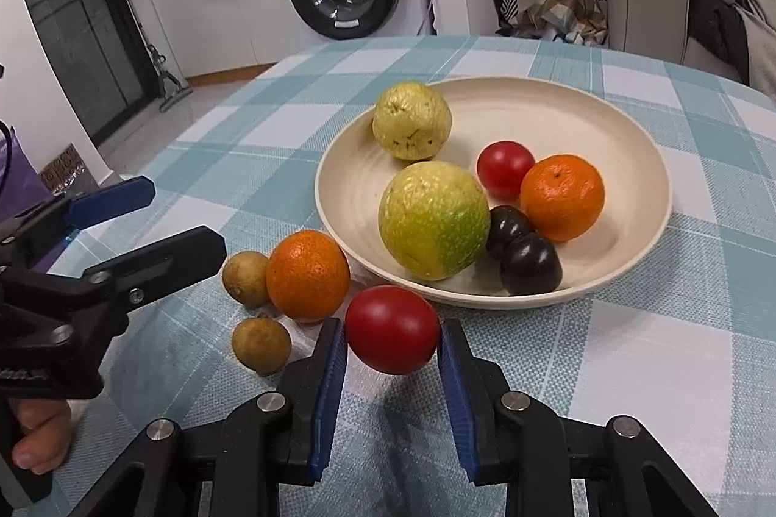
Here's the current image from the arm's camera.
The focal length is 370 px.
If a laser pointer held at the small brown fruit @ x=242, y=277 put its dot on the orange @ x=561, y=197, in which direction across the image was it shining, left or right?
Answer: right
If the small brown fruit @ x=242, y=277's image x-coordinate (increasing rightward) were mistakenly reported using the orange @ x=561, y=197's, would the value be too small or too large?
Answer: too large
